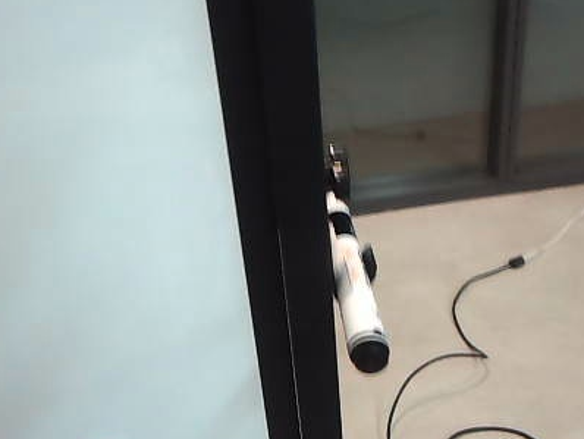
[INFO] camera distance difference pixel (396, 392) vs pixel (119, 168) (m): 1.121
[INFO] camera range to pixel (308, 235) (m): 0.266
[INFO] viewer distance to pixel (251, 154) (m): 0.255
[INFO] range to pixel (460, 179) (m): 2.083
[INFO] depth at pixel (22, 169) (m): 0.261
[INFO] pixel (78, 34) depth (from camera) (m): 0.237
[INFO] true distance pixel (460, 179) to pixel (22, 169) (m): 1.931
